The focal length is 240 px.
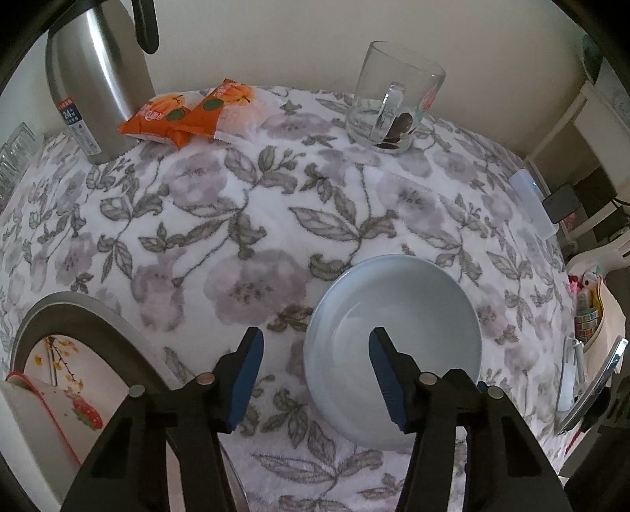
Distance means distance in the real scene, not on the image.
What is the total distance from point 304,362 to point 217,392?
0.05 m

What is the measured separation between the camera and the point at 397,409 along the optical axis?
0.07m

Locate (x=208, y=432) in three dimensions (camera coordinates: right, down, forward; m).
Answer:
(-0.029, 0.044, 0.051)

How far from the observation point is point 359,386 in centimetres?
14.3

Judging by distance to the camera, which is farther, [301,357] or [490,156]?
[490,156]

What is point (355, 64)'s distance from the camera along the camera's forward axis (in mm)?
259

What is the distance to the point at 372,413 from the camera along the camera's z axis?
0.13 metres

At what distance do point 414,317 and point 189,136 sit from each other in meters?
0.28

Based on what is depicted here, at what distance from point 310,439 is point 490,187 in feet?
1.18

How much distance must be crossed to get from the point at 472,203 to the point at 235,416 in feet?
0.99

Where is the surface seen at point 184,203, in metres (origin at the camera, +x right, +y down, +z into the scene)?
(-0.116, -0.060, 0.189)

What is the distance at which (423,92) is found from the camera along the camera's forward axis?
164mm

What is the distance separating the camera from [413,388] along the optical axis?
0.07 metres

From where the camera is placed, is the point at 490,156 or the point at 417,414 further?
the point at 490,156

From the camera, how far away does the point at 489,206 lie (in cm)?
24.0

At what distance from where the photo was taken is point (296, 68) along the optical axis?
0.27 m

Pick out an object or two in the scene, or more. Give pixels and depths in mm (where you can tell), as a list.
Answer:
- steel flask (99, 78)
- glass mug (390, 106)
- pale blue bowl (398, 335): 156 mm
- round table (244, 220): 191 mm
- wide metal basin (99, 327)

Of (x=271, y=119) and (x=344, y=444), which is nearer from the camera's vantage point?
(x=344, y=444)
